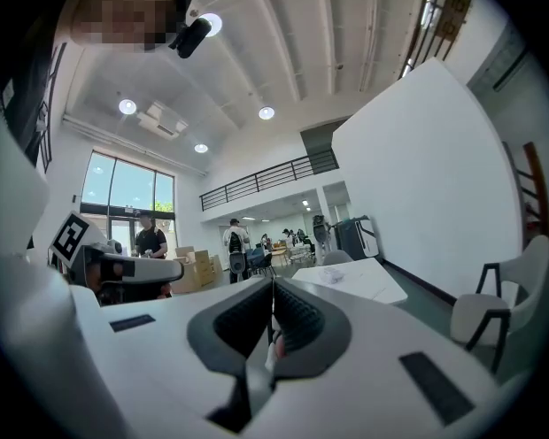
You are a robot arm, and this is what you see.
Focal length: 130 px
Estimate the distance from the camera to the backpack located at (233, 245).

Approximately 9.5 feet

Can you tell how far the surface at (385, 219) is from the camera?

Approximately 6.5 feet

Kindly provide the distance between the backpack located at (233, 245) and the surface at (179, 180).

Approximately 15.1 feet

quick q: the surface at (367, 289) under 4 feet from the cam?

Yes

What depth would a depth sensor at the camera report for the surface at (346, 113)?

Approximately 12.9 feet

Find the distance between the surface at (320, 172) and the camera.

Approximately 14.5 feet

How much distance separates the camera from the surface at (304, 165)?

Approximately 15.2 feet

Find the real distance, not the image one, between the surface at (304, 165) and the surface at (320, 172).

Approximately 2.2 feet

